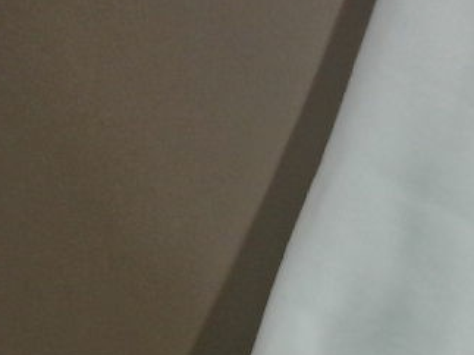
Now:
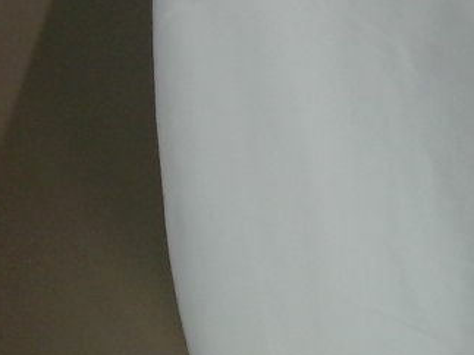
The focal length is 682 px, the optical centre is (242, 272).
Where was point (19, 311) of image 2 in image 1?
out of view
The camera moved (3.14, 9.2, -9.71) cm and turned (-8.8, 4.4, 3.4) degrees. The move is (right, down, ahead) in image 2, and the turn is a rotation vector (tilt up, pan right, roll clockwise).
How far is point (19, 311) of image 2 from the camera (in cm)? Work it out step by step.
Match in image 1: out of view, so can't triangulate
Estimated depth: about 27.4 cm
